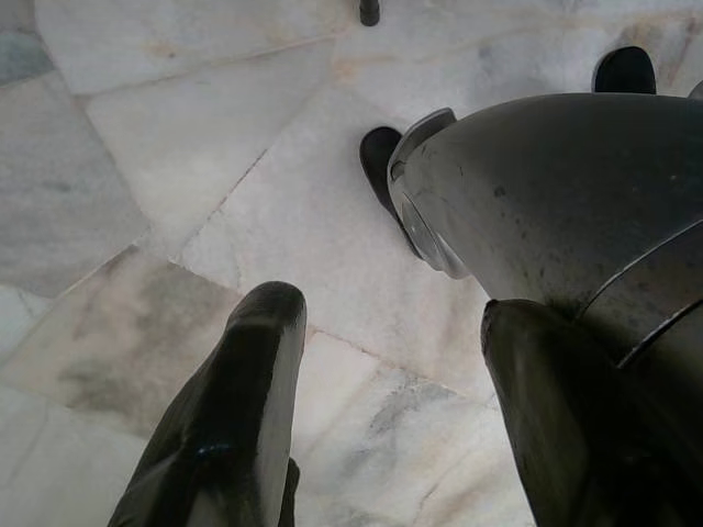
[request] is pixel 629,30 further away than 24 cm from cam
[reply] Yes
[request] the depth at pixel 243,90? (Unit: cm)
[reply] Roughly 58 cm
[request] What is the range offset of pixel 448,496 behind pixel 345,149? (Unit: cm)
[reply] Roughly 16 cm
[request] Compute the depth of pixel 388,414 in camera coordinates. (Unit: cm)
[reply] Roughly 71 cm
